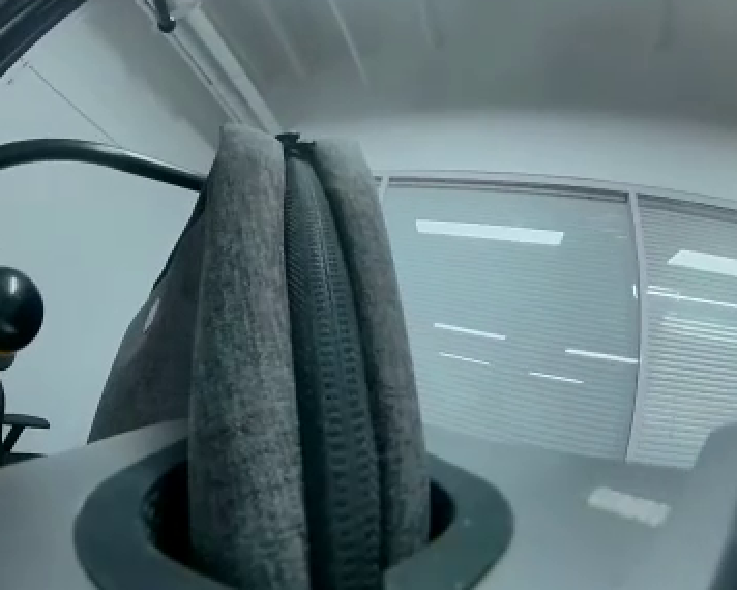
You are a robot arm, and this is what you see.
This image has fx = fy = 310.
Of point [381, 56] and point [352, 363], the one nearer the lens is point [352, 363].
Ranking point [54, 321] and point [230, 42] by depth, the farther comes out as point [230, 42].
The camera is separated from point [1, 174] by 69 centimetres.
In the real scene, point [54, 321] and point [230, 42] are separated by 207 centimetres, point to point.
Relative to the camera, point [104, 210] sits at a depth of 120 centimetres.
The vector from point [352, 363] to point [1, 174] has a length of 176 centimetres.
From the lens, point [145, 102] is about 130 centimetres away.
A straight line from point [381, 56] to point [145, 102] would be 155 centimetres long.
